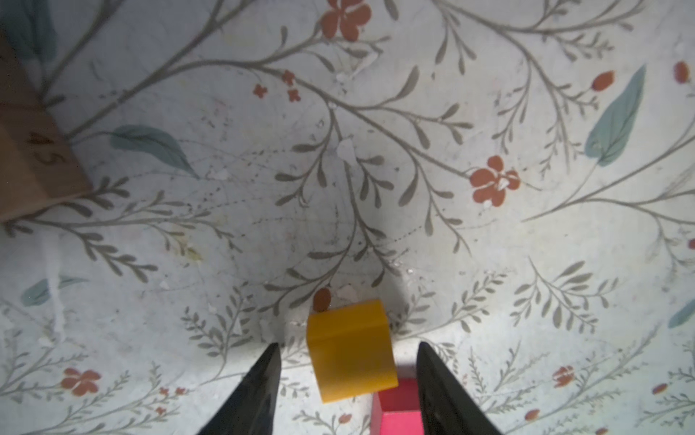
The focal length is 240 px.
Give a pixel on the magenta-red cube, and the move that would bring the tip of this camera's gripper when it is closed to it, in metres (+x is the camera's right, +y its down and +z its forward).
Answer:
(396, 414), offset (0.021, 0.024, 0.006)

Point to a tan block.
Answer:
(30, 162)

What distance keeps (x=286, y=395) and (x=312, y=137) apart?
0.345 ft

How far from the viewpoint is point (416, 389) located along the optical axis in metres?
0.108

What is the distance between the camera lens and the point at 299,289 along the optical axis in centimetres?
9.8

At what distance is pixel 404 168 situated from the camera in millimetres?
89

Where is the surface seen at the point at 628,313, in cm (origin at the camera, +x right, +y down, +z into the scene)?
(13.4, 4.2, 11.6)

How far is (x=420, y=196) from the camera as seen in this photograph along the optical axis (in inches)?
3.64

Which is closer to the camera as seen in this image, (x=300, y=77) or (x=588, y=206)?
(x=300, y=77)

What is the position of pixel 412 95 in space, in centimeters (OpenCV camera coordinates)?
(2.2, -3.9, 8.4)

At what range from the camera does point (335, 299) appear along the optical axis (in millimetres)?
100

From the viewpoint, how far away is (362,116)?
3.29 inches

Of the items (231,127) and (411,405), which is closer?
(231,127)

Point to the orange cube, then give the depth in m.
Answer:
(349, 350), 0.089 m

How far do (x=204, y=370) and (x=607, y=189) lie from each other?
181 mm

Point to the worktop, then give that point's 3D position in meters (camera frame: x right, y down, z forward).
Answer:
[376,150], at (0.010, -0.022, 0.087)

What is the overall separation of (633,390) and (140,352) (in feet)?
0.785

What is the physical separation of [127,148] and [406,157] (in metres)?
0.094

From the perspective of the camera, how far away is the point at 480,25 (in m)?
0.080

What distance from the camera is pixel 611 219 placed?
0.102m
